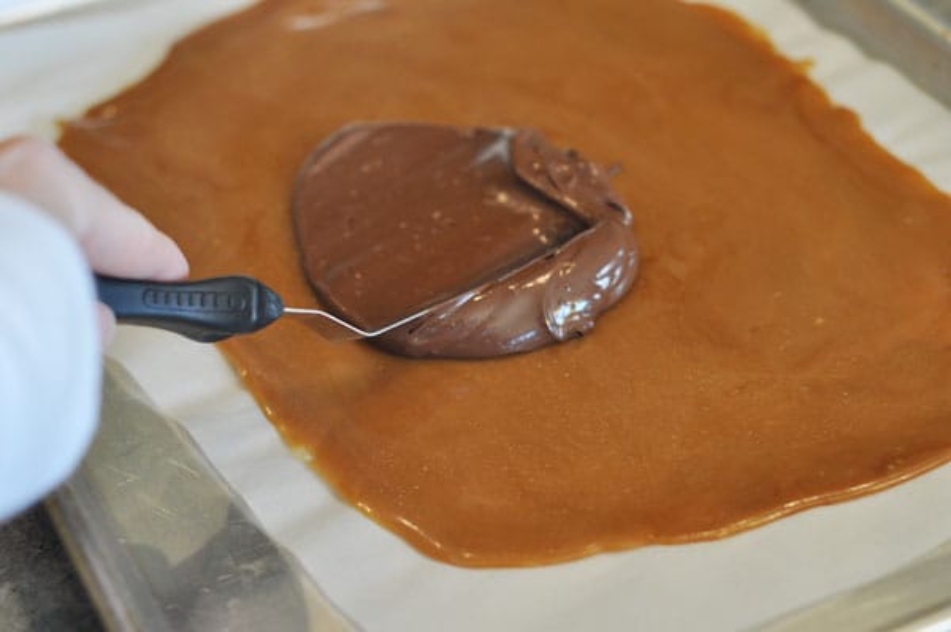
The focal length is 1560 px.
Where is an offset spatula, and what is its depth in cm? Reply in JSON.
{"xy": [219, 308], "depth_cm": 57.8}
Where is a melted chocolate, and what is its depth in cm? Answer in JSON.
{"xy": [462, 238], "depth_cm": 72.0}
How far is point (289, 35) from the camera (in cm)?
86.7
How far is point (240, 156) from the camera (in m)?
0.789
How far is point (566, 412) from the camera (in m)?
0.673
